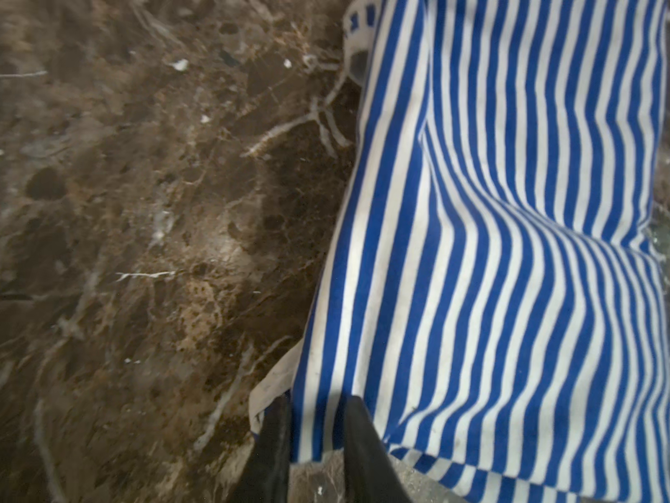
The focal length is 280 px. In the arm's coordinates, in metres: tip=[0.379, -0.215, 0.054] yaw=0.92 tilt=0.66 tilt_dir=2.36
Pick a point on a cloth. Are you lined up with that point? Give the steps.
Cloth: at (489, 317)
Going straight down, the gripper lands at: (317, 409)
Error right in the image ≈ 0.074 m
Error up in the image ≈ 0.028 m
Image right, in the arm's axes = (cos(yaw), sin(yaw)) = (cos(0.92), sin(0.92)) = (0.606, 0.796)
Image up, in the arm's axes = (-sin(yaw), cos(yaw)) = (-0.796, 0.606)
Move = error right * image right + error up * image up = 0.074 * (0.606, 0.796) + 0.028 * (-0.796, 0.606) = (0.023, 0.076) m
Target = tip + move = (0.379, -0.215) + (0.023, 0.076) = (0.402, -0.139) m
Length of the move = sqrt(0.023^2 + 0.076^2) = 0.079 m
Lined up (within 0.02 m)? 0.079 >= 0.02, so no
